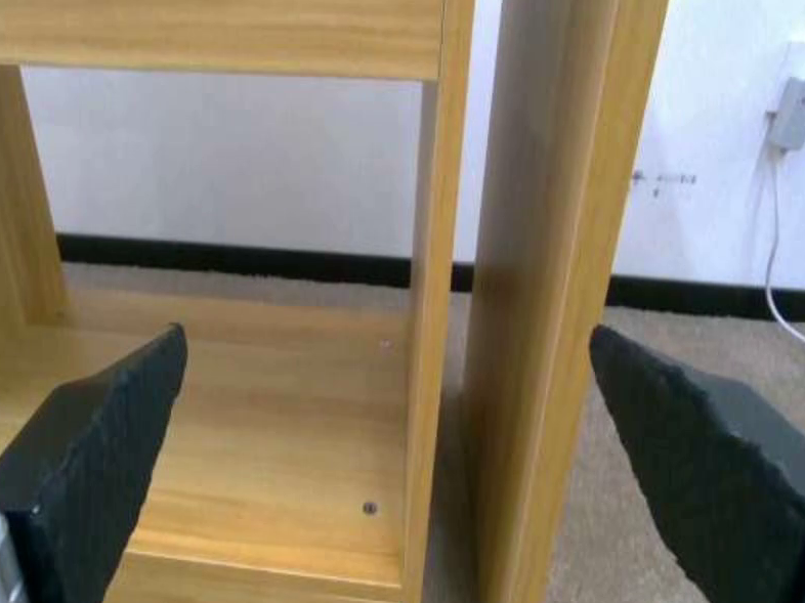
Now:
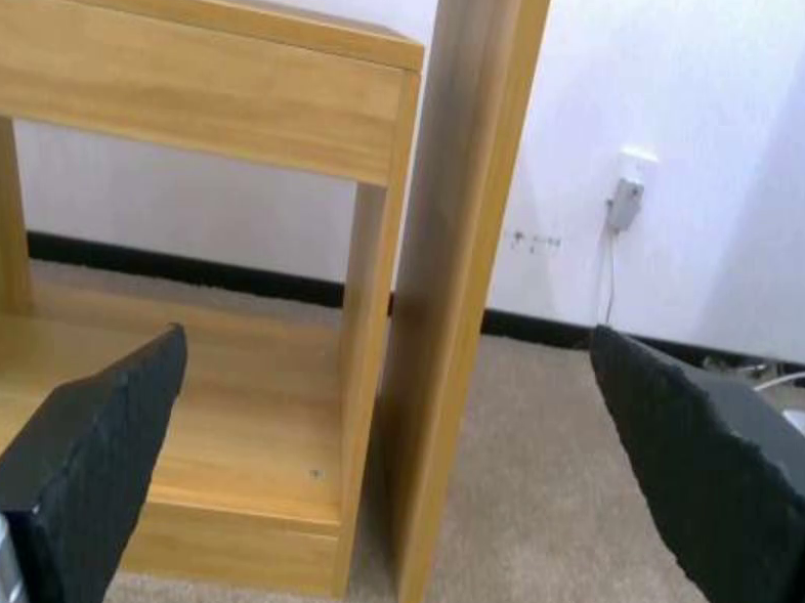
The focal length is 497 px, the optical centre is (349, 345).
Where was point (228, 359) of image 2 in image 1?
[271, 361]
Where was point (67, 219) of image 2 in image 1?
[115, 218]
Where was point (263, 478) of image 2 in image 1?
[302, 519]
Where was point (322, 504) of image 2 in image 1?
[378, 552]
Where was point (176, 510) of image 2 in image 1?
[193, 567]
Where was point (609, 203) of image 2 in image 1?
[771, 115]
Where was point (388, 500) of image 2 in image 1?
[474, 534]
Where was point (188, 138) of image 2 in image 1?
[129, 49]
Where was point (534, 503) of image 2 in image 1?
hidden
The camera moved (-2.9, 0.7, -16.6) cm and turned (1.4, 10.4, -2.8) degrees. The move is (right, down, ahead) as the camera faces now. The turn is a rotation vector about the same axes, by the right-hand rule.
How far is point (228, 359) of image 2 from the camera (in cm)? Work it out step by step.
Match in image 1: (271, 361)
Lens distortion: small
Corrected for the turn = (271, 361) rotated by (-1.4, -10.4, 2.8) degrees = (174, 368)
Shift in x = 174 - 228 = -54 px
Pixels from centre = 174 - 349 = -175 px
Depth = (focal length × move right - pixels from centre × move ahead) / shift = (497 × (-2.9) - (-175) × (-16.6)) / (-54) = (-1441.3 - 2905) / (-54) = -4346.3 / (-54) = 80.5 cm
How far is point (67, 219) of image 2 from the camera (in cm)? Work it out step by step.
Match in image 1: (115, 218)
Lens distortion: small, but non-square pixels can throw off triangulation
Depth ≈ 109.9 cm
